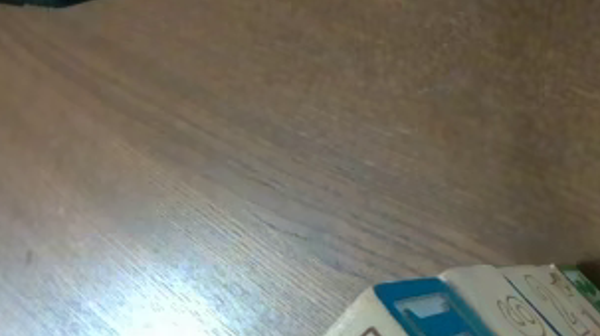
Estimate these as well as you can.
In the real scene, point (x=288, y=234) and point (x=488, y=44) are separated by 12.2 cm, point to point.
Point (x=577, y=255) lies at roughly 22.1 cm from the camera.
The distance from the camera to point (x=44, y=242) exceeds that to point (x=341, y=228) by 12.6 cm.
